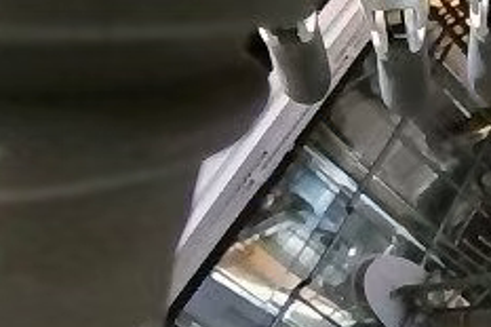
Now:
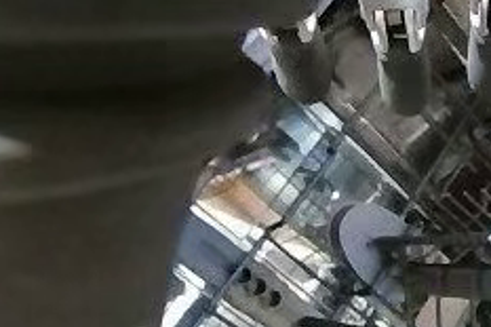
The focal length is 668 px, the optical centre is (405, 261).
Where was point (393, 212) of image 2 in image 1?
[411, 261]
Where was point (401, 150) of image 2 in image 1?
[413, 202]
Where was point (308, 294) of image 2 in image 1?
out of view
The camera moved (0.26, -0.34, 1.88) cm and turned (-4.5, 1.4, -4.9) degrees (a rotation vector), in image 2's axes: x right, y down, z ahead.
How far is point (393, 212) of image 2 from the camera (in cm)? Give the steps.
Same point in image 1: (411, 261)
Lens distortion: small
Without the rotation = (411, 261) rotated by (4.5, -1.4, 4.9) degrees = (397, 208)
Parallax in x = 397 - 393 = 4 px, too small to triangulate
Depth by eye ~ 48.1 cm
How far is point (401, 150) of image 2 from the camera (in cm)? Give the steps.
Same point in image 1: (413, 202)
Lens distortion: small
Without the rotation = (413, 202) rotated by (4.5, -1.4, 4.9) degrees = (404, 149)
Parallax in x = 404 - 401 = 3 px, too small to triangulate
Depth by eye ~ 47.7 cm
